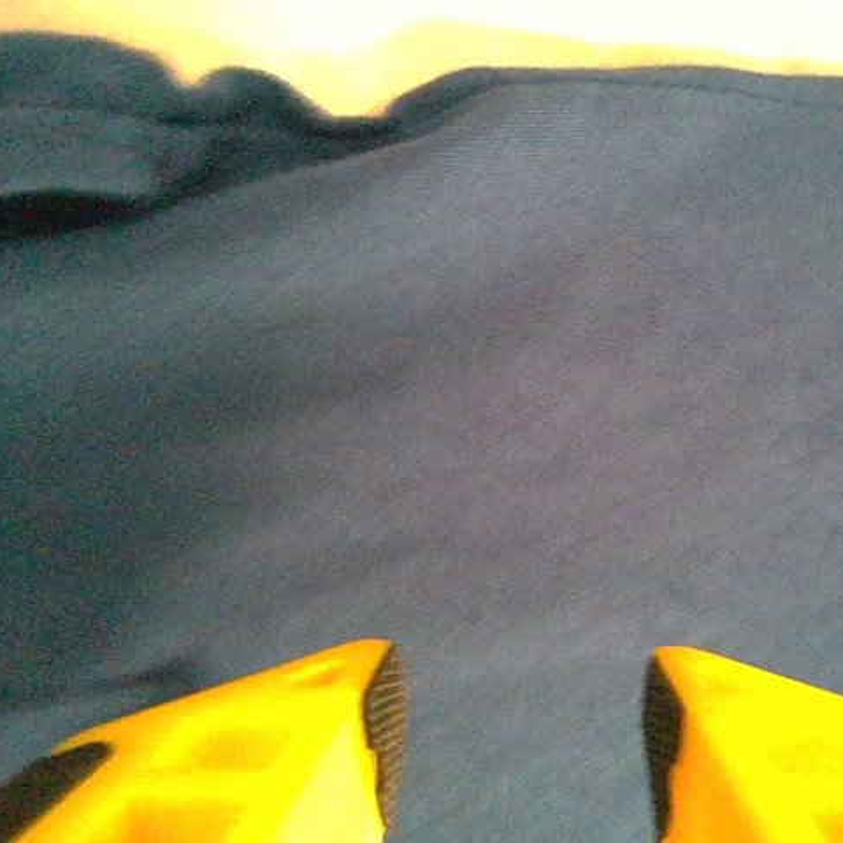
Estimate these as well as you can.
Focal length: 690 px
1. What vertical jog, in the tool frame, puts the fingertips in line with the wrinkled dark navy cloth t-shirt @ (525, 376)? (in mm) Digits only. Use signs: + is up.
18
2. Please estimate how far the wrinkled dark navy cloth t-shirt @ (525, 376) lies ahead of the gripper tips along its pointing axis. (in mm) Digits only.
65
